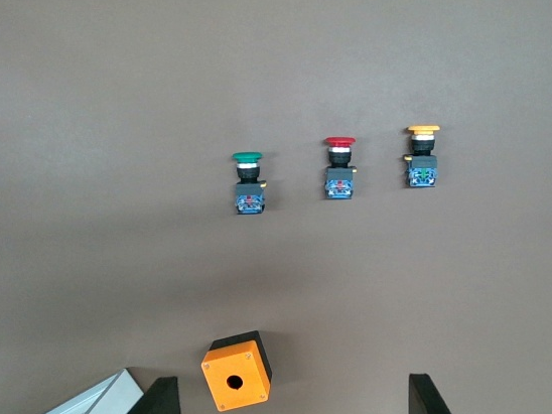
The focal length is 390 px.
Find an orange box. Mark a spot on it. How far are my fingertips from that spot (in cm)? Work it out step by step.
Where the fingertips would meet: at (293, 382), depth ≈ 16.4 cm
Orange box: at (235, 365), depth ≈ 51.7 cm
Forward = object depth - fingertip depth = 51.7 - 16.4 = 35.3 cm
Right of the fingertips ≈ -10.1 cm
Down from the fingertips ≈ 10.6 cm
Total distance = √(forward² + right² + down²) = √(35.3² + (-10.1)² + 10.6²) = 38.2 cm
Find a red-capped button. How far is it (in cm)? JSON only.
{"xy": [338, 142], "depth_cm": 48.8}
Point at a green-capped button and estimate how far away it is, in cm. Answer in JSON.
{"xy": [247, 157], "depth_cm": 48.9}
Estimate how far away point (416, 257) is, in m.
0.552
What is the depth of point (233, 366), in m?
0.517
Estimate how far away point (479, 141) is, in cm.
51.5
